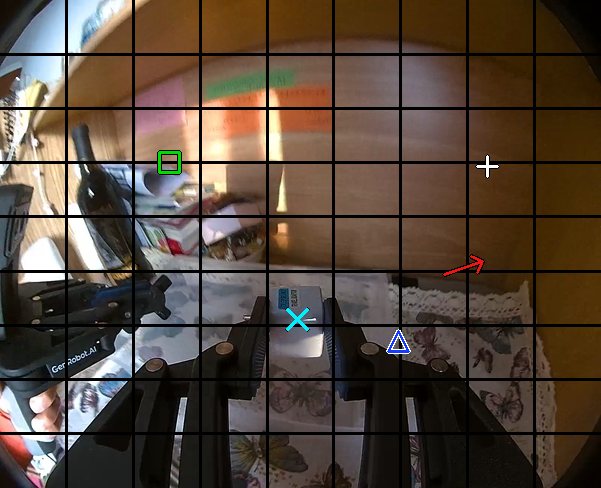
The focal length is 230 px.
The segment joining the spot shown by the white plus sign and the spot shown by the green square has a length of 0.52 m.
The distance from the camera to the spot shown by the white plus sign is 0.22 m.
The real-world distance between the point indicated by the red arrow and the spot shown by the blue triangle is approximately 0.21 m.
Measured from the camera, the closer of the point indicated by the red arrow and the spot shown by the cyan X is the spot shown by the cyan X.
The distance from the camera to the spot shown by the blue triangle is 0.23 m.
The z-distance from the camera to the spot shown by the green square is 0.37 m.
